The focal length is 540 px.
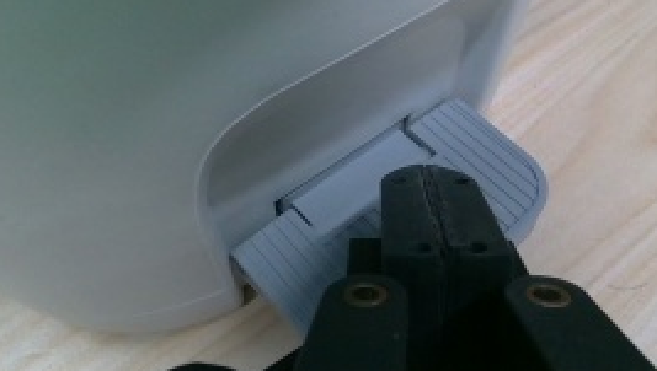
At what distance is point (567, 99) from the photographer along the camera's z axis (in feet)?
0.573

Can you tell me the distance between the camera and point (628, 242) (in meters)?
0.145

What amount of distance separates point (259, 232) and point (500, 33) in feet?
0.219

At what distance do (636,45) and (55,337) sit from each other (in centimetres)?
20.9

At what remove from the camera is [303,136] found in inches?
3.96

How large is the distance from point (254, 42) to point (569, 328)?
5.2cm

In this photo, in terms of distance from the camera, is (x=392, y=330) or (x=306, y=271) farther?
(x=306, y=271)

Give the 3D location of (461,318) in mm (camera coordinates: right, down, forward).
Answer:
(20, 20, 77)

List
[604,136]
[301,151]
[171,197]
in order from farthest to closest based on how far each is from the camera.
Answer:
[604,136] → [301,151] → [171,197]

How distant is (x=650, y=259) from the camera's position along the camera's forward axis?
0.142 metres

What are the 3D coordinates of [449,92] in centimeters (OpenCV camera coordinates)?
(2.7, -2.1, 11.7)

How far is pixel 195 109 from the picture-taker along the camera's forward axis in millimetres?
70

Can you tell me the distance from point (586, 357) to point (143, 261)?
72 mm

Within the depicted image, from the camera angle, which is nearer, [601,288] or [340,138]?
[340,138]

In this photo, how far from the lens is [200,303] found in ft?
0.399

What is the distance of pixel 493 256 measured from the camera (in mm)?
75

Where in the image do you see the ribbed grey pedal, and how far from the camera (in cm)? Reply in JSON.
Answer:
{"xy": [485, 156], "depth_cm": 11.2}

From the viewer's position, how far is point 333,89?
92 mm
